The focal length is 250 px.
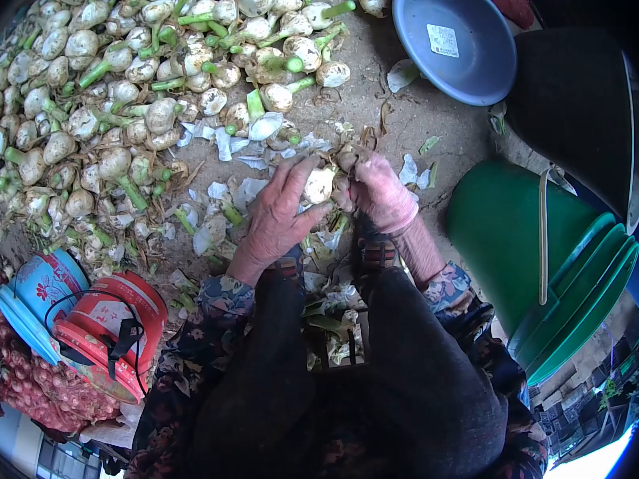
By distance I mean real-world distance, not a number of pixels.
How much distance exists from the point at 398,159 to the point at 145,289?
1.944 ft

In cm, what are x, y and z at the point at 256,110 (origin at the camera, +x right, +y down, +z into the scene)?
(-8.3, -17.7, 29.4)

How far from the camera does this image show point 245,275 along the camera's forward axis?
0.280 metres

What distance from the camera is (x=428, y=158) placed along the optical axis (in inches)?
15.67

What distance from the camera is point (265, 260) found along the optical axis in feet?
0.915

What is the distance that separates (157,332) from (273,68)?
1.857 feet

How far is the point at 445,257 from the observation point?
52.7 cm

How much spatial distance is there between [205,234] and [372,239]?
29.6 cm

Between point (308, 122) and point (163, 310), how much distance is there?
522mm

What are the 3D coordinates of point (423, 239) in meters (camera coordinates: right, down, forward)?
(0.132, -0.002, 0.292)

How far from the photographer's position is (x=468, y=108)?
345 millimetres

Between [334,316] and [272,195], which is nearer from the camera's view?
[272,195]

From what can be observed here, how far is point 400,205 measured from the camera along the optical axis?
27.3 cm

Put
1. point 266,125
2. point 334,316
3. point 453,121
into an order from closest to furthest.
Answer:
point 266,125
point 453,121
point 334,316

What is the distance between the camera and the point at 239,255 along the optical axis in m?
0.285

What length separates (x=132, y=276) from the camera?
0.438 metres

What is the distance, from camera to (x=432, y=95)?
332 mm

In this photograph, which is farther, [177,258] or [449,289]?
[177,258]

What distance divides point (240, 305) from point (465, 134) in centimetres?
47.2

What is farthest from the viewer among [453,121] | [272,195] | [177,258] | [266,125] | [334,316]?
[334,316]

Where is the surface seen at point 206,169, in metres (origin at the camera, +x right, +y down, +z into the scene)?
(-0.190, -0.121, 0.375)

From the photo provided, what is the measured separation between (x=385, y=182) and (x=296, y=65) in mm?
168

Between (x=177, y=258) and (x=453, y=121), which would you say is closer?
(x=453, y=121)
